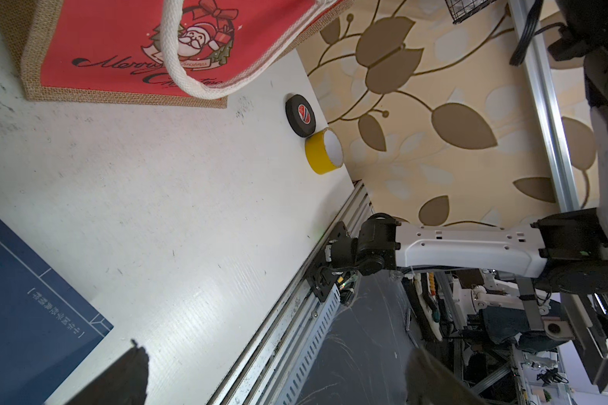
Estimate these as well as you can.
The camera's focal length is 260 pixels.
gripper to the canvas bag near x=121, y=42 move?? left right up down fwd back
5.6 in to the left, then 4.4 in up, then 8.4 in forward

